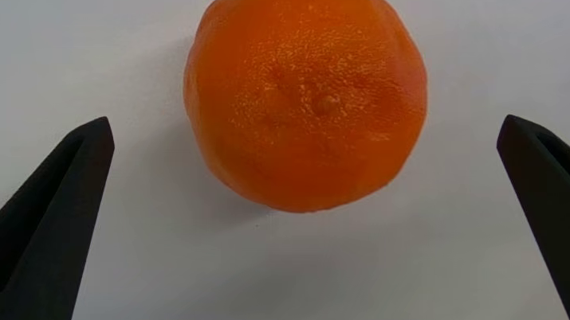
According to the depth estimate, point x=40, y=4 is 19 centimeters from the camera.
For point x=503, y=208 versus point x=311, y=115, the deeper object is point x=503, y=208.
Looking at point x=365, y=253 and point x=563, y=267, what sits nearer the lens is point x=563, y=267.
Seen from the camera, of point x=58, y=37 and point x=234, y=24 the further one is point x=58, y=37.
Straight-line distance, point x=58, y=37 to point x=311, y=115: 11 centimeters.
